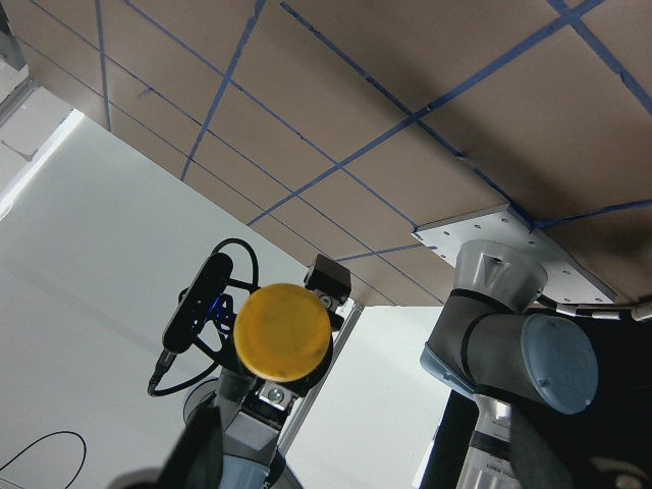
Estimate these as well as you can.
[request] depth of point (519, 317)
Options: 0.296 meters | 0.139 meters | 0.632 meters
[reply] 0.632 meters
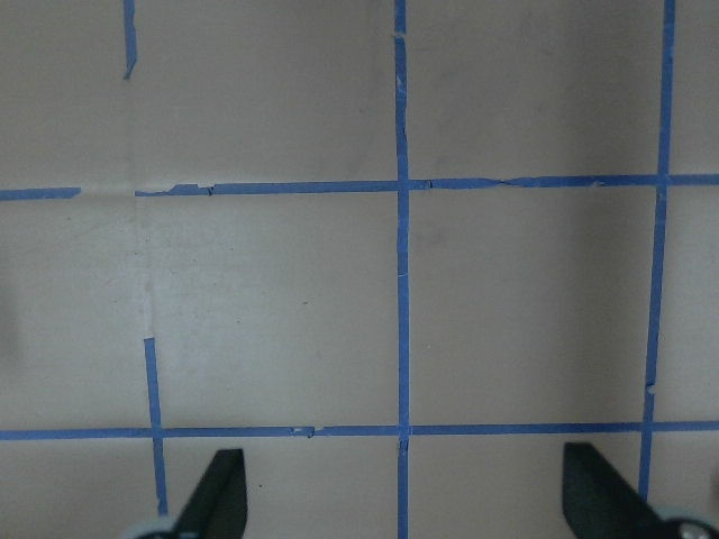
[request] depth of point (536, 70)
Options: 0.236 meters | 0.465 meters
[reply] 0.465 meters
